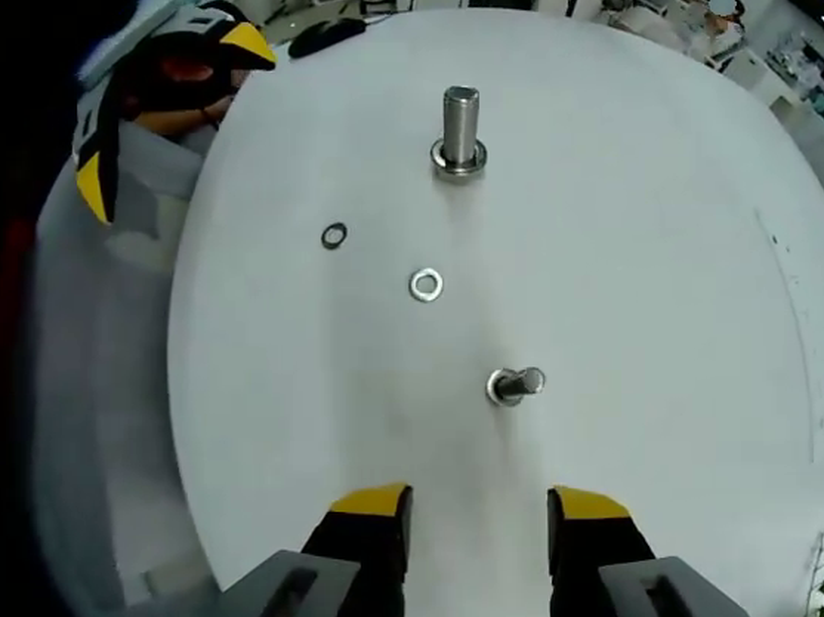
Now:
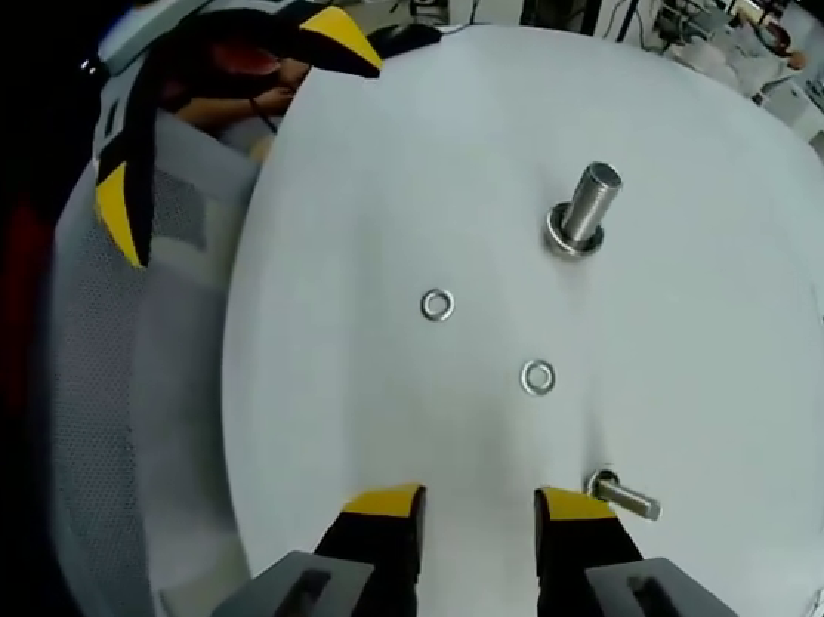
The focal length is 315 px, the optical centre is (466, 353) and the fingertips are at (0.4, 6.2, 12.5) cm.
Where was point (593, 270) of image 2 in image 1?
[484, 193]
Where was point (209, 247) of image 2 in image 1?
[161, 237]
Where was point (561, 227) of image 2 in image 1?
[444, 154]
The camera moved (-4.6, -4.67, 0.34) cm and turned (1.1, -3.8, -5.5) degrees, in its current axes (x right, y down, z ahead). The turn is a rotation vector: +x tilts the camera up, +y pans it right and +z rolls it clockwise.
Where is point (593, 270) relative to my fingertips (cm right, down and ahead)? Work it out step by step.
Match in image 1: (484, 193)
Lens distortion: too large to triangulate
Depth ≈ 18.1 cm
Right of the camera ≈ 8.0 cm
Down from the camera ≈ -5.2 cm
Offset = (right, down, depth) − fingertips = (8.0, -5.2, 18.1) − (0.4, 6.2, 12.5) = (7.6, -11.4, 5.6) cm
Between the fingers? no
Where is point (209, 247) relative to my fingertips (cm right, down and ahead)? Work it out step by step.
Match in image 1: (161, 237)
Lens distortion: too large to triangulate
Depth ≈ 17.9 cm
Right of the camera ≈ -20.7 cm
Down from the camera ≈ -8.5 cm
Offset = (right, down, depth) − fingertips = (-20.7, -8.5, 17.9) − (0.4, 6.2, 12.5) = (-21.1, -14.7, 5.4) cm
Between the fingers? no
